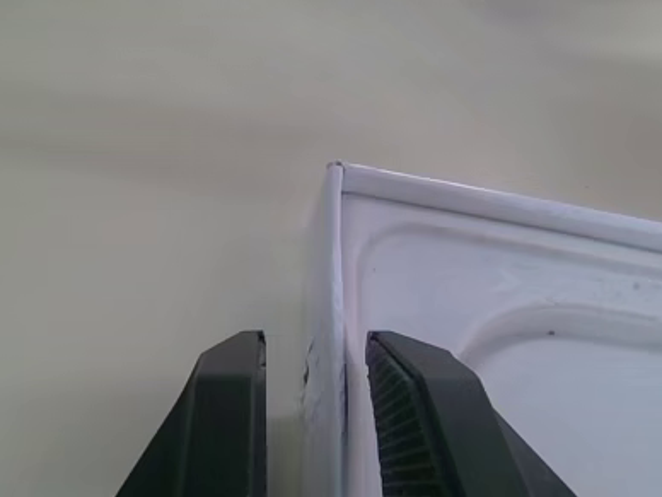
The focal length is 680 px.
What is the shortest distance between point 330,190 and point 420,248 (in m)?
0.019

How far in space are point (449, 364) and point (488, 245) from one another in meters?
0.050

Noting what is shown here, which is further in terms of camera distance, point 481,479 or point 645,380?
point 645,380

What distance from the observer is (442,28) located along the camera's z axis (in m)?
0.196

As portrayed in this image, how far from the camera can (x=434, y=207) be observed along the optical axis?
0.413 feet

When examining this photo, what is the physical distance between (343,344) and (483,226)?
40 mm

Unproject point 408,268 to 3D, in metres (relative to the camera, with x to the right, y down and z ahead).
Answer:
(0.013, 0.004, 0.120)

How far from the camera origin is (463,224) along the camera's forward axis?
0.128 metres

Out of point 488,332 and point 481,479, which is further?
point 488,332

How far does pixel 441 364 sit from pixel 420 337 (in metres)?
0.034

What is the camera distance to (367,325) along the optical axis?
113mm

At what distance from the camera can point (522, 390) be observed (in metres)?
0.119

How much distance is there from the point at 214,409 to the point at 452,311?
60 millimetres

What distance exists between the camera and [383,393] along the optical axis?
0.280 ft

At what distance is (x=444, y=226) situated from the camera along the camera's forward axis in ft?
0.413

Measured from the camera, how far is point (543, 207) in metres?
0.131

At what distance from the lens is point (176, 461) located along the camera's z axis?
2.56 inches

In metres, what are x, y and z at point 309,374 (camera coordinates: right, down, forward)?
(-0.003, 0.020, 0.106)

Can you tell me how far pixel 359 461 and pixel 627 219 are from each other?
0.075m

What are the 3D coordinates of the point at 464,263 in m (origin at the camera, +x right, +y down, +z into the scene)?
(0.024, 0.003, 0.124)

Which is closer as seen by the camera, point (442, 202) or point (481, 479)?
point (481, 479)
